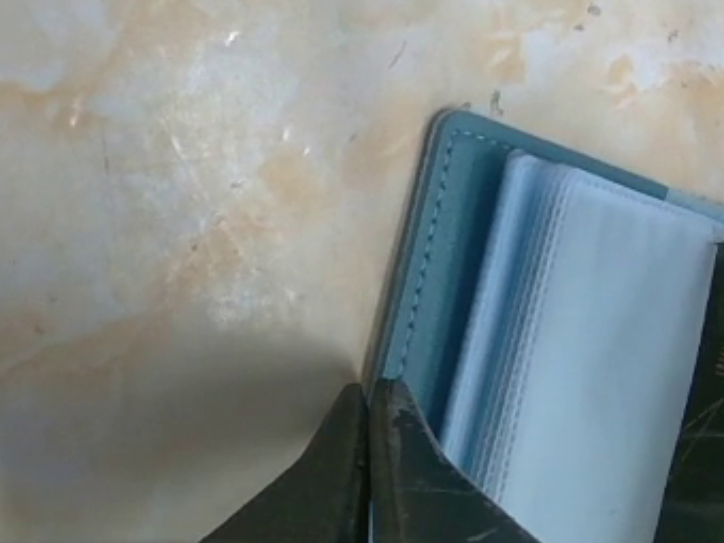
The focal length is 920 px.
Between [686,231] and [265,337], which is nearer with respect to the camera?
[265,337]

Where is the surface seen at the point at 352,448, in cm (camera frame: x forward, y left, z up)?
(11.3, 0.1, -2.2)

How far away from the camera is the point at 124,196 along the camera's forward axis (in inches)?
5.02

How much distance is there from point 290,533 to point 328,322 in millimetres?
64

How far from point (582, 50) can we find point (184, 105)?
78 mm

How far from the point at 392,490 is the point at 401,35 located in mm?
79

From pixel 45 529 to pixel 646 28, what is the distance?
0.138 meters

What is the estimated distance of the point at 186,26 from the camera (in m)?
0.129

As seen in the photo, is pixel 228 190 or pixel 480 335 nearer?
pixel 228 190

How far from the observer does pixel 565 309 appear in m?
0.167

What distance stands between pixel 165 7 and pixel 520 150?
2.62 inches

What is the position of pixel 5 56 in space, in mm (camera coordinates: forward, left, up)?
(117, 45, 27)

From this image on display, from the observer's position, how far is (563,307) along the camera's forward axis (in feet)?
0.547

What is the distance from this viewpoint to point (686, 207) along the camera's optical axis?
0.593ft

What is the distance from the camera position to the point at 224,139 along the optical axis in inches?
5.29

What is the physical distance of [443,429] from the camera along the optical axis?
162mm

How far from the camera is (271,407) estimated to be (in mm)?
145

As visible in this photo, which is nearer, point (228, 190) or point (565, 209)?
point (228, 190)

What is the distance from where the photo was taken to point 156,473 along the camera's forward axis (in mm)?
137

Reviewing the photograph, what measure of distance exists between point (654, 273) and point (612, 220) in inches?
0.64

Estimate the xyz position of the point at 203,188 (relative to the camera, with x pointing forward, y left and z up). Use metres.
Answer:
(0.134, 0.023, 0.012)

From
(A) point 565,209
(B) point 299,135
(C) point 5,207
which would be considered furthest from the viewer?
(A) point 565,209

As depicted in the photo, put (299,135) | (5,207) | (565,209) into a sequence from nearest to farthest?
1. (5,207)
2. (299,135)
3. (565,209)
